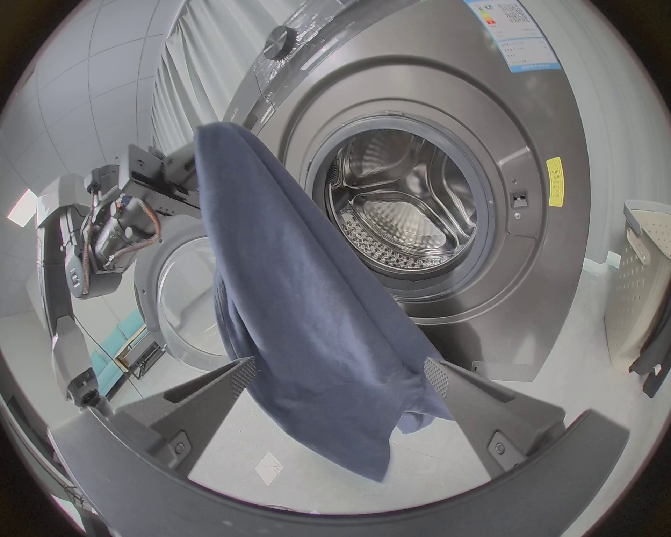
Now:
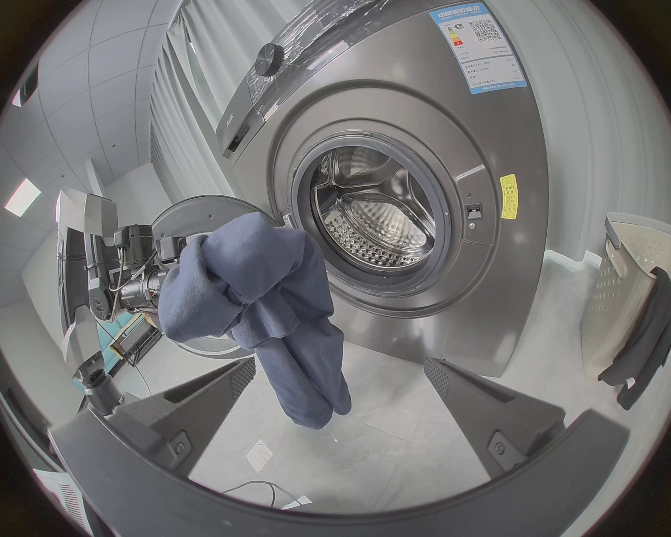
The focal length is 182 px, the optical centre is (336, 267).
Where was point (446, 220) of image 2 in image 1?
[490, 209]
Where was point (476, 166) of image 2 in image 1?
[520, 149]
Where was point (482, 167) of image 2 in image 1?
[527, 149]
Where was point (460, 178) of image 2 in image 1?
[504, 162]
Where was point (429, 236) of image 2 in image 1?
[449, 235]
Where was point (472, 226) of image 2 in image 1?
[517, 215]
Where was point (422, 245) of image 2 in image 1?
[441, 246]
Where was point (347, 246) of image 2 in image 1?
[363, 250]
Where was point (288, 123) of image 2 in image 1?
[302, 110]
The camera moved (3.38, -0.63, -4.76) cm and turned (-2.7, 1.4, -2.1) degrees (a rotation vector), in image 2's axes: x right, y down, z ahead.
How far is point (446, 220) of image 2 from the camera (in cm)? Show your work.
Match in image 1: (490, 209)
Lens distortion: too large to triangulate
Estimated depth ≈ 22.3 cm
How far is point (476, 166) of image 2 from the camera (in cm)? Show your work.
Match in image 1: (520, 149)
Lens distortion: too large to triangulate
Estimated depth ≈ 16.2 cm
